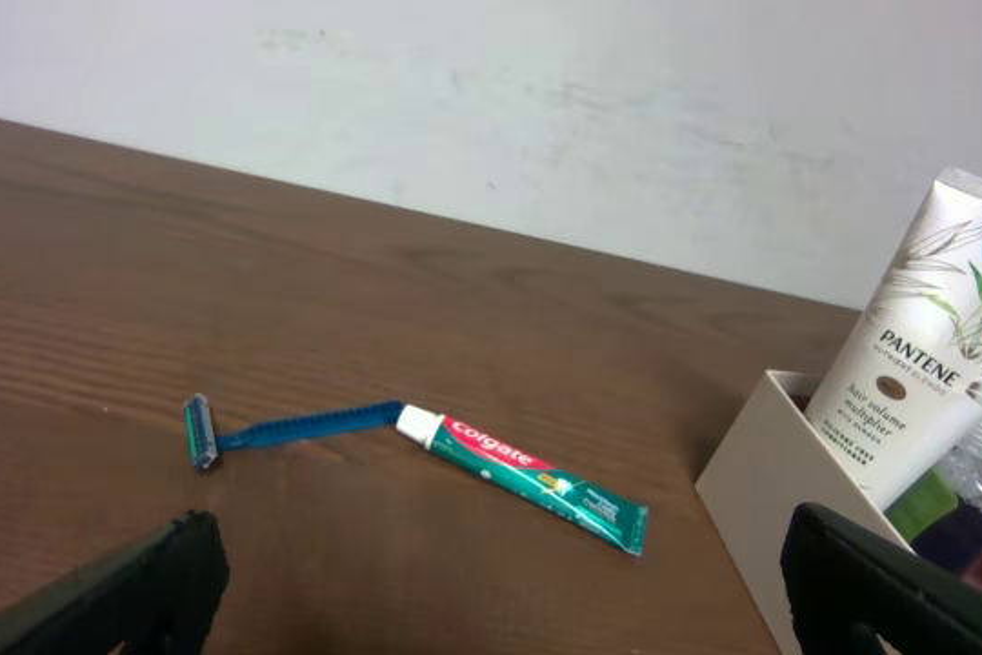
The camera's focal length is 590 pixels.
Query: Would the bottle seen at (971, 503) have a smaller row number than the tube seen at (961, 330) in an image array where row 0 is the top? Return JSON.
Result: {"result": "no"}
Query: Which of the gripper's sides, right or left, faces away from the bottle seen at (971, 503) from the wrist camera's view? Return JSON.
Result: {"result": "left"}
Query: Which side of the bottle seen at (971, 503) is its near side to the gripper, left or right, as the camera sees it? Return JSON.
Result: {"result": "left"}
